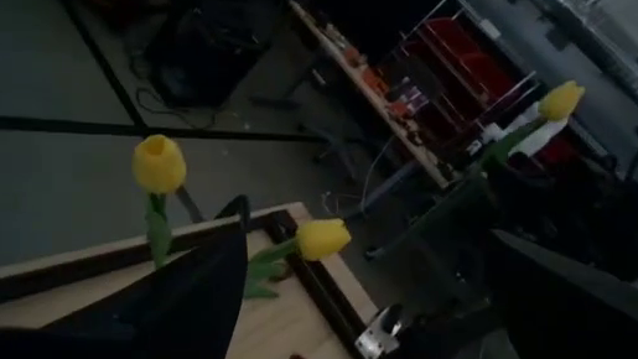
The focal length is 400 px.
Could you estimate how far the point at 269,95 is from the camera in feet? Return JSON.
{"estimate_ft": 11.9}
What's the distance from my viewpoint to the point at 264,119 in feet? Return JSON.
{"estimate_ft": 10.7}
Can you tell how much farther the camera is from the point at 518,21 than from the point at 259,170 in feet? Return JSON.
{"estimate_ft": 4.9}
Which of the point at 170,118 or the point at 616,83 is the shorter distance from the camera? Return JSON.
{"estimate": "point at 170,118"}
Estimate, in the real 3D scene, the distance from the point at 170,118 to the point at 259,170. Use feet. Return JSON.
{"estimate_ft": 2.1}
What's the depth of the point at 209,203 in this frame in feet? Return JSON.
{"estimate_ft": 7.0}
